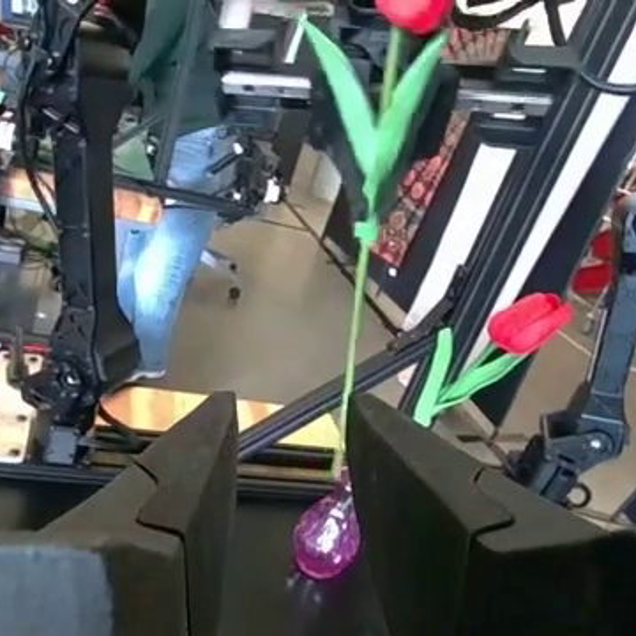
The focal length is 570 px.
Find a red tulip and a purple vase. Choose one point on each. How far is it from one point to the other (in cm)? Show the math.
Red tulip: at (527, 324), depth ≈ 36.7 cm
Purple vase: at (325, 532), depth ≈ 53.0 cm
Gap in the image plane ≈ 22.1 cm
Depth gap = 53.0 − 36.7 = 16.3 cm
Distance = √(gap in the image plane² + depth gap²) = √(22.1² + 16.3²) = 27.5 cm
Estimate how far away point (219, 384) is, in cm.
246.1
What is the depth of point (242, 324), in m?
3.04
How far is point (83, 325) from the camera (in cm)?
49.8
